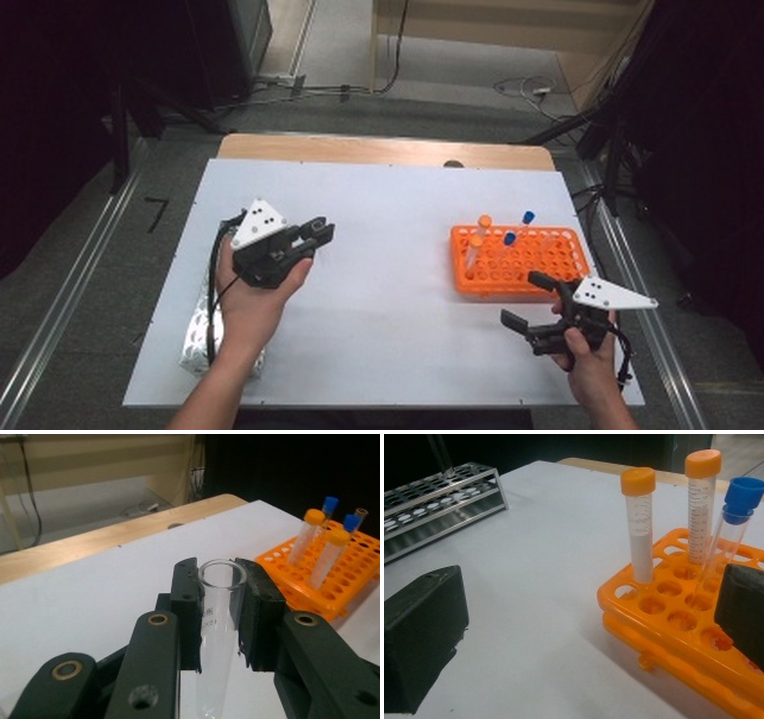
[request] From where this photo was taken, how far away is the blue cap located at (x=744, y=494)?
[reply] 0.123 m
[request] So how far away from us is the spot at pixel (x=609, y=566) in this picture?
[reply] 0.300 m
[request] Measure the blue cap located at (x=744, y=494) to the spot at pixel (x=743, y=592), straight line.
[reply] 0.072 m
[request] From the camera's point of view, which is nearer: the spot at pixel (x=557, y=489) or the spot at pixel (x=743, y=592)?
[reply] The spot at pixel (x=743, y=592)
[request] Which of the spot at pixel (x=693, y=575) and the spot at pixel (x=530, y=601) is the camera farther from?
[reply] The spot at pixel (x=530, y=601)
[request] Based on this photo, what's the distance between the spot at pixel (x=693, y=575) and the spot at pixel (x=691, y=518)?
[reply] 0.044 m
